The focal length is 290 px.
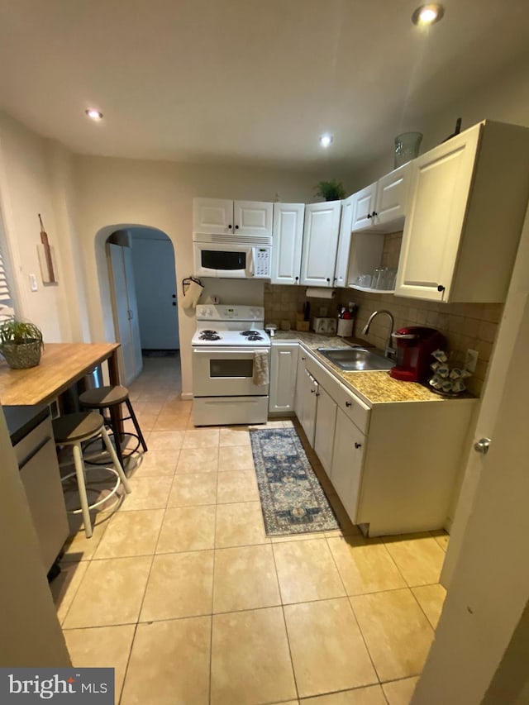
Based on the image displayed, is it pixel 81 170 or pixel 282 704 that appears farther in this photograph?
pixel 81 170

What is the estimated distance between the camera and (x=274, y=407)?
3.02m

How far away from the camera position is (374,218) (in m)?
2.08

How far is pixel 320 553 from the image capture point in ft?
5.40

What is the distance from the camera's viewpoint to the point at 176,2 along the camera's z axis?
46.0 inches

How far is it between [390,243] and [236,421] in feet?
7.12

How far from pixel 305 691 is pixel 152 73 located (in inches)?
119

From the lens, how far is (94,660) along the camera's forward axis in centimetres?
116

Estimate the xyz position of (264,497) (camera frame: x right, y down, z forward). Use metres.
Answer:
(0.00, 1.04, 2.04)

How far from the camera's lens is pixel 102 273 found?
3.25 metres

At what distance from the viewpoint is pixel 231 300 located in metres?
3.27

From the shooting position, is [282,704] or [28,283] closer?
[282,704]

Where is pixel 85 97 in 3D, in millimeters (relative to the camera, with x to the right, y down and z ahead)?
(-1164, -1655, 1856)

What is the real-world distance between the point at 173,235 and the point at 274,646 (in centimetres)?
328

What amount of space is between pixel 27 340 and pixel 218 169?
2414 mm

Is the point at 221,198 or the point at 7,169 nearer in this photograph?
the point at 7,169

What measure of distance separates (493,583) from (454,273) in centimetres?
122

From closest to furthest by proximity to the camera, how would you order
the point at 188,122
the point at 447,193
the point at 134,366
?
the point at 447,193, the point at 188,122, the point at 134,366

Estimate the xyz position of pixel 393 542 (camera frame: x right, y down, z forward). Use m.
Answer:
(0.78, 1.15, 1.73)

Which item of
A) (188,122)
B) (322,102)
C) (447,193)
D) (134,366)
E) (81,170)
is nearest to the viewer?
(447,193)

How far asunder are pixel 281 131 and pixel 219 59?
854 millimetres

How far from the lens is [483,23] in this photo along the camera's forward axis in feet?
3.94

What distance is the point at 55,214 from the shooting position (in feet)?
8.83
